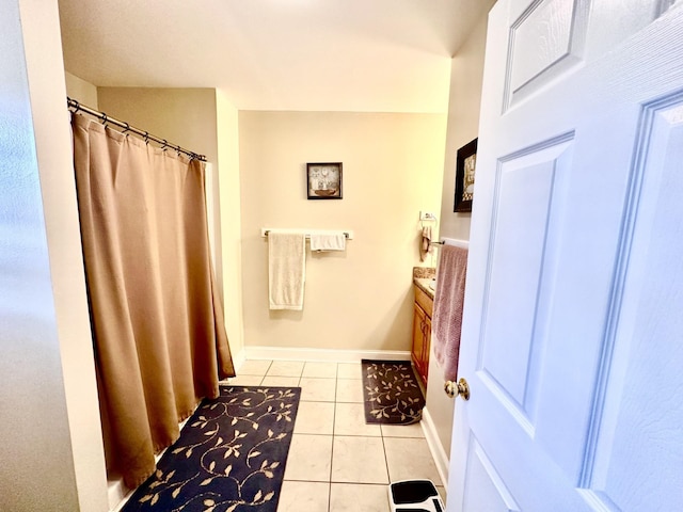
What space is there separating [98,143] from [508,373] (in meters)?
1.74

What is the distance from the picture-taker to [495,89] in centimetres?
76

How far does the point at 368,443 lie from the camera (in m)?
1.77

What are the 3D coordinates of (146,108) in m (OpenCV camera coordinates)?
(-1.53, -1.16, 2.10)

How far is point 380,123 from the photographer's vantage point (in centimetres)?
246

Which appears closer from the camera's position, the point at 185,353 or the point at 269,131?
the point at 185,353

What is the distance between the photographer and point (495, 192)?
74 cm

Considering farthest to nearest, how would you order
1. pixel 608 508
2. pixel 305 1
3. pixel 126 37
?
pixel 126 37, pixel 305 1, pixel 608 508

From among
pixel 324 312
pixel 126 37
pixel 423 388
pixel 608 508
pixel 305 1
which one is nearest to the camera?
pixel 608 508

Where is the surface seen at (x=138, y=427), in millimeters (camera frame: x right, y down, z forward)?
(-1021, 860, 1345)

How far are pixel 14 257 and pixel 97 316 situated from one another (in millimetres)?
374

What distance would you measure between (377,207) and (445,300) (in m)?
1.36

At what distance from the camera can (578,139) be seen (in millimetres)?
462

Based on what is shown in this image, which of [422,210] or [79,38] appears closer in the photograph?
[79,38]

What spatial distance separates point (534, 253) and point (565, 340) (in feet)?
0.60

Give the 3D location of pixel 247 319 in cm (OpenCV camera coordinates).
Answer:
(-96, 65, 273)

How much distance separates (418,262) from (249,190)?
1787 mm

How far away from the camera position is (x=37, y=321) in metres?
0.92

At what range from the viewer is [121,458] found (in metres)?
1.35

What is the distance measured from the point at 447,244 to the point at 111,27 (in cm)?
216

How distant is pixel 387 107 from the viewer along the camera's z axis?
7.70 feet

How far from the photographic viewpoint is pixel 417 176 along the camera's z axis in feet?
8.25
